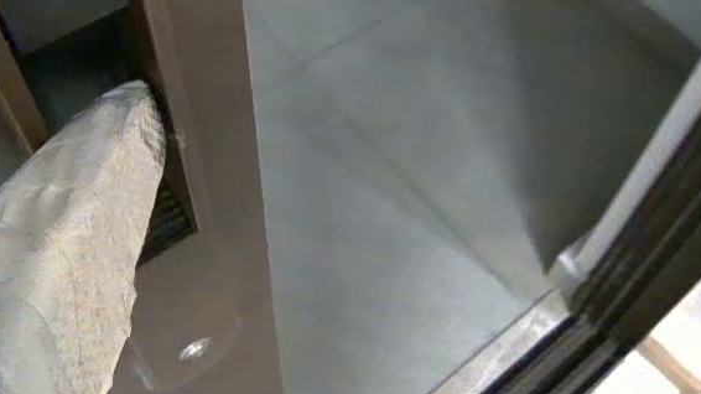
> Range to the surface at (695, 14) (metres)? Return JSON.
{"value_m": 1.35}
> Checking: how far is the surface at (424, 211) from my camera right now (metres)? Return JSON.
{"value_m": 1.31}
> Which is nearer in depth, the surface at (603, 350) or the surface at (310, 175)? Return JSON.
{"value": "surface at (603, 350)"}
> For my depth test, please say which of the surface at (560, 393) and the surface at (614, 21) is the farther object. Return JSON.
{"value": "surface at (614, 21)"}
